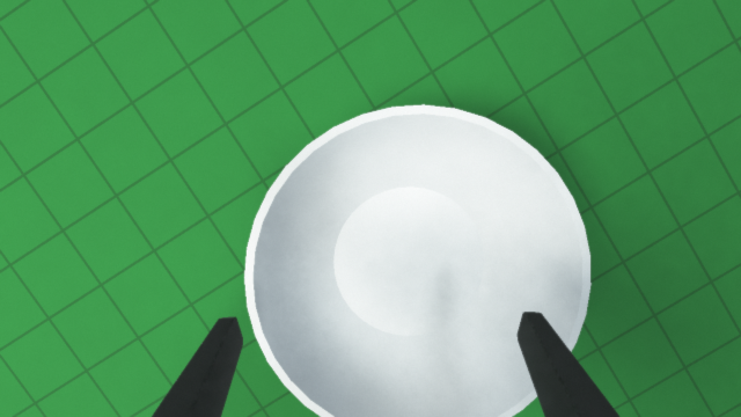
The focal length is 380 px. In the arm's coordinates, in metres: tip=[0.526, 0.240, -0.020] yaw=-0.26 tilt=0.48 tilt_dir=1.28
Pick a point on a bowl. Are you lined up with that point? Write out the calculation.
Bowl: at (413, 266)
Going straight down, the gripper lands at: (375, 267)
Error right in the picture ≈ 0.016 m
Error up in the picture ≈ 0.000 m
Picture right, in the arm's axes = (cos(yaw), sin(yaw)) = (cos(-0.26), sin(-0.26)) = (0.966, -0.257)
Picture up, in the arm's axes = (-sin(yaw), cos(yaw)) = (0.257, 0.966)
Move = error right * picture right + error up * picture up = 0.016 * (0.966, -0.257) + 0.000 * (0.257, 0.966) = (0.015, -0.004) m
Target = tip + move = (0.526, 0.240) + (0.015, -0.004) = (0.541, 0.236) m
Length of the move = sqrt(0.015^2 + (-0.004)^2) = 0.016 m
Lined up (within 0.02 m)? 0.016 < 0.02, so yes
